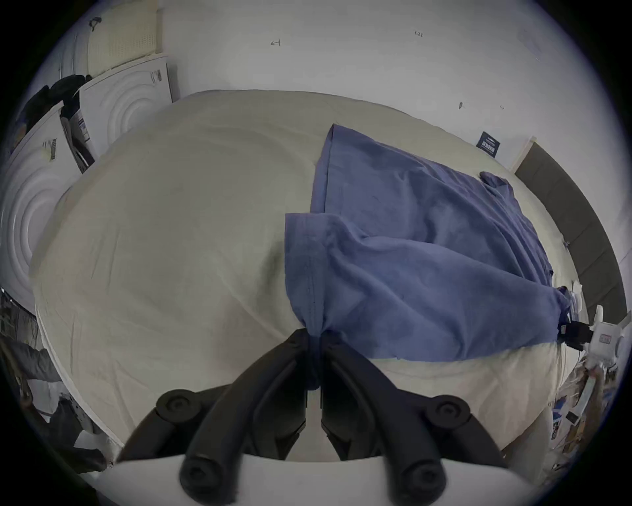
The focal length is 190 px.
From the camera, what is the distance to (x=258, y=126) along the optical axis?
0.314 meters

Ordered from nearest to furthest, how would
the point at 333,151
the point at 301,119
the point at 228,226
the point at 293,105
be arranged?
the point at 228,226, the point at 333,151, the point at 301,119, the point at 293,105

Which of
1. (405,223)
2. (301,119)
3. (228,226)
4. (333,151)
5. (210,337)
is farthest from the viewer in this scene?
(301,119)

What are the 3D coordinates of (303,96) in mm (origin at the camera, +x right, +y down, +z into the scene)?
(-50, -622, 565)

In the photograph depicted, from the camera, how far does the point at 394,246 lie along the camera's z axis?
17.6cm

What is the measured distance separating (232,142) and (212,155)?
49 millimetres

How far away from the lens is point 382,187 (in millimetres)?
234

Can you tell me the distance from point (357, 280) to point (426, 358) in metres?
0.108

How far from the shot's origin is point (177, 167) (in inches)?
8.67

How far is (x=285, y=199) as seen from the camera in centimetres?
20.0

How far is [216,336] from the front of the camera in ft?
0.403

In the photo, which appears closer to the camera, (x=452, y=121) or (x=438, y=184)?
(x=438, y=184)

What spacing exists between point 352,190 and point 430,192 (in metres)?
0.130

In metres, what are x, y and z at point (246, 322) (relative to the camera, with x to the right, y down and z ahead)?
(-0.055, 0.053, 0.133)

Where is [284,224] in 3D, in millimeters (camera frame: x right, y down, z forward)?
(-31, -29, 181)

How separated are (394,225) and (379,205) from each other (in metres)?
0.032

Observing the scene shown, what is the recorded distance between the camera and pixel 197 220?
6.77 inches

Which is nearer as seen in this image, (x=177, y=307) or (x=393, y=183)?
(x=177, y=307)

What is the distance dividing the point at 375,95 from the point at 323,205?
2.904 ft

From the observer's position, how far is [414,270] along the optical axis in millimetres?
176

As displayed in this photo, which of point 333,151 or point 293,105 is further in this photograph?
point 293,105

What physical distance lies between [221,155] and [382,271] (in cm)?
27.9

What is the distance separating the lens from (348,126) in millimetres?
362
